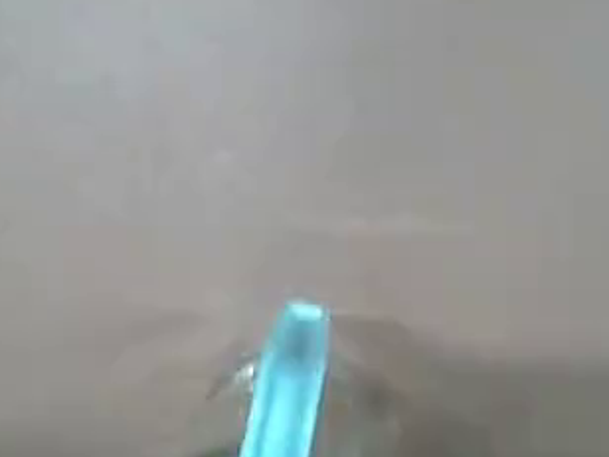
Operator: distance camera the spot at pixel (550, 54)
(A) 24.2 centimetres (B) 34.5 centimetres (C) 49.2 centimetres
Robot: B
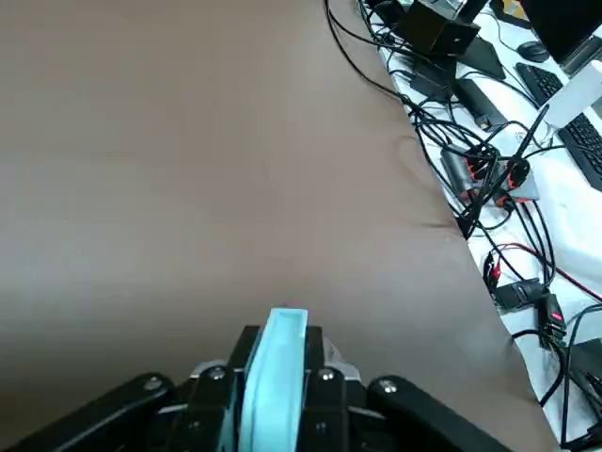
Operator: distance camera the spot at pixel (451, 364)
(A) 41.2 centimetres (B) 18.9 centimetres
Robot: A
